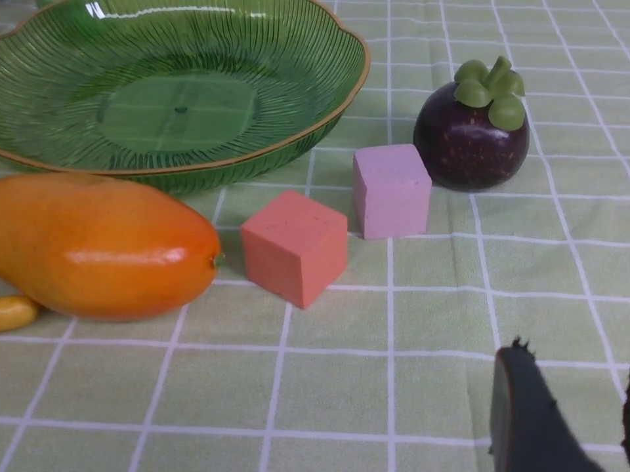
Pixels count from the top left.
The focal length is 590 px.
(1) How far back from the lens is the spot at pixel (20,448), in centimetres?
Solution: approx. 23.4 centimetres
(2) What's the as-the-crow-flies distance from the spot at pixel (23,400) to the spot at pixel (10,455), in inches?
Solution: approx. 1.0 inches
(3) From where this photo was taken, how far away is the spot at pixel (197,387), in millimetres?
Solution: approx. 250 millimetres
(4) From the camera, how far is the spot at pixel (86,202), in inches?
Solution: approx. 9.8 inches
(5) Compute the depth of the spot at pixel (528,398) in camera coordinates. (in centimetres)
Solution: approx. 8.5 centimetres
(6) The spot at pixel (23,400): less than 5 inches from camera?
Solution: no
